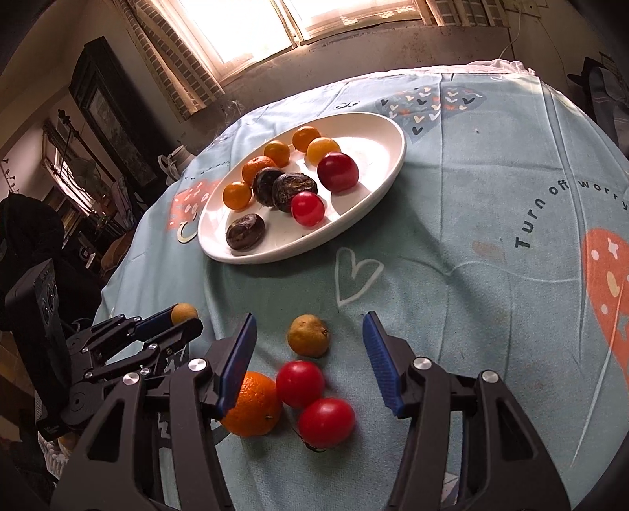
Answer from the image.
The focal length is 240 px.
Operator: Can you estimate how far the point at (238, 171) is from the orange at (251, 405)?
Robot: approximately 0.318 m
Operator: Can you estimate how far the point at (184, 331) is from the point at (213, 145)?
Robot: approximately 0.601 m
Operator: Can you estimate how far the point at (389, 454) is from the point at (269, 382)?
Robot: approximately 0.084 m
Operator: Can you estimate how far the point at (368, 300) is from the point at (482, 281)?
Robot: approximately 0.078 m
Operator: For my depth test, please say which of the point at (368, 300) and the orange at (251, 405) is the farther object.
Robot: the point at (368, 300)
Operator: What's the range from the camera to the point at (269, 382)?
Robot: approximately 0.132 m
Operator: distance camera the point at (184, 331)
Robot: approximately 0.169 m
